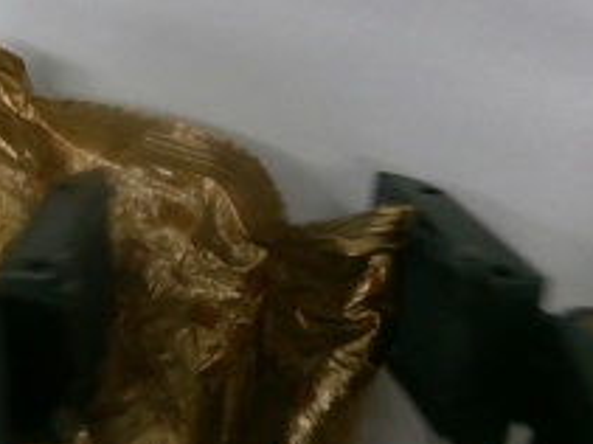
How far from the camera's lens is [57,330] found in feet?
0.209

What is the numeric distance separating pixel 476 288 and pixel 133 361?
0.042m

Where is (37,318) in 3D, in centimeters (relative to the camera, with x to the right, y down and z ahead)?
(-2.8, 1.1, 6.3)

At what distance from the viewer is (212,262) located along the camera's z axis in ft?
0.260

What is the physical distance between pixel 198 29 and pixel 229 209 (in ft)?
0.187

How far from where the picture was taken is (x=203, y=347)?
77 millimetres

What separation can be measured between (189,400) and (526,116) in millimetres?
82

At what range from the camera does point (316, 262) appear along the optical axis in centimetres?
8.1

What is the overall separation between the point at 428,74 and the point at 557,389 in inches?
2.69

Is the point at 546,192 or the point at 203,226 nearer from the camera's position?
the point at 203,226

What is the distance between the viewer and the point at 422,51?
12.3cm

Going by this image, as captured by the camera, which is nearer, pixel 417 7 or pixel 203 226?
pixel 203 226

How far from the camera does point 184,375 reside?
0.076m

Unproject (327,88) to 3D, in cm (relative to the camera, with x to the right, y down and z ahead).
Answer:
(0.5, -2.6, 12.0)

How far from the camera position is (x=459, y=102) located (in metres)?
0.121

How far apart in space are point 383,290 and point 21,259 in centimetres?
4.5

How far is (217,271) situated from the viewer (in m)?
0.079

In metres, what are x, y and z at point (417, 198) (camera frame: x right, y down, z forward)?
(0.016, -0.003, 0.089)

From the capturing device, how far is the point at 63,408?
67 millimetres

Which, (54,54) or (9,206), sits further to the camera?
(54,54)
